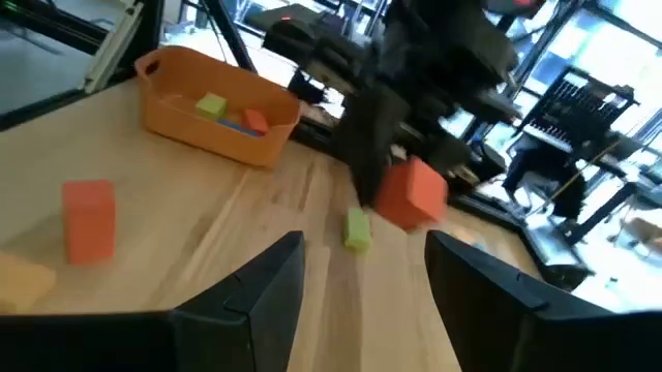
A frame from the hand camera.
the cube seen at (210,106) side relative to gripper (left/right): left
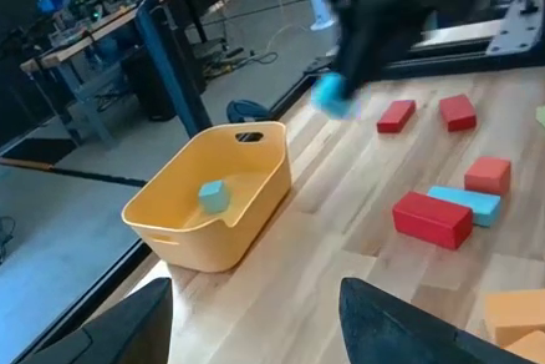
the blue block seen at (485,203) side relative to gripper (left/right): right
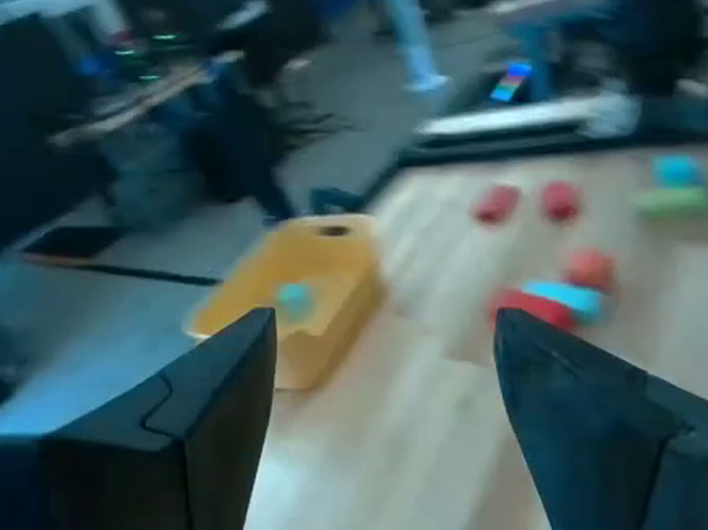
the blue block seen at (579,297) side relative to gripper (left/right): right
